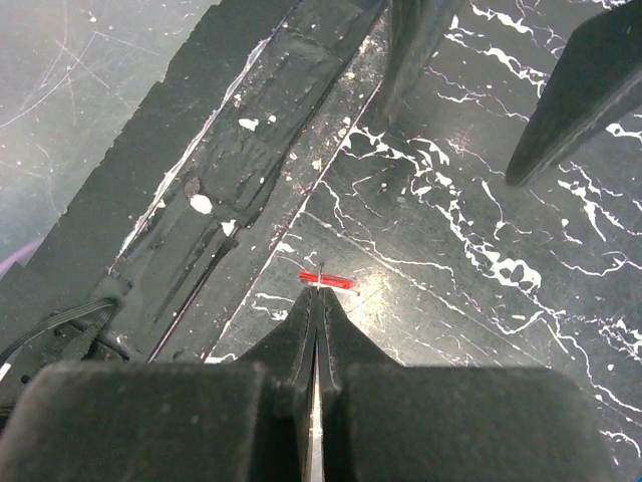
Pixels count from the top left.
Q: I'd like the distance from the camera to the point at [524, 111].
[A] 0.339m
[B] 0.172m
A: [A] 0.339m
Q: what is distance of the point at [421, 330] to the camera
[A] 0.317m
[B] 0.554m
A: [A] 0.317m
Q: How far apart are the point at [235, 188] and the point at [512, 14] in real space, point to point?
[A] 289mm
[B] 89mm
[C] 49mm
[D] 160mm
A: [A] 289mm
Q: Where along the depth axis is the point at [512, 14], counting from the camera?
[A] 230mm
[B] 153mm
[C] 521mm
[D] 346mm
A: [D] 346mm
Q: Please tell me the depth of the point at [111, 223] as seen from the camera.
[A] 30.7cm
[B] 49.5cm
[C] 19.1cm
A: [A] 30.7cm
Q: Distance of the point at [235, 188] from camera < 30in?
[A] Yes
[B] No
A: [A] Yes
